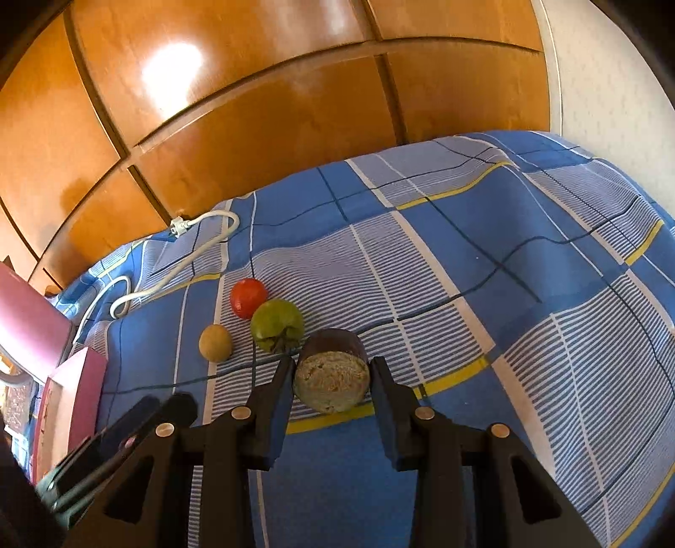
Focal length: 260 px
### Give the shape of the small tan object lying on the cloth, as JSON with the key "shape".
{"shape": "round"}

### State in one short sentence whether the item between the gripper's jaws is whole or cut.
It is cut, with its pale inside showing.

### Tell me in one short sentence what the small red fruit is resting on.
The red fruit is resting on a blue checked cloth.

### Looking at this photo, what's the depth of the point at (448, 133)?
Approx. 0.331 metres.

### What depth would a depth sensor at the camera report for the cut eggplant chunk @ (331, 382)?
Approx. 0.102 metres.

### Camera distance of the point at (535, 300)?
Approx. 0.106 metres.

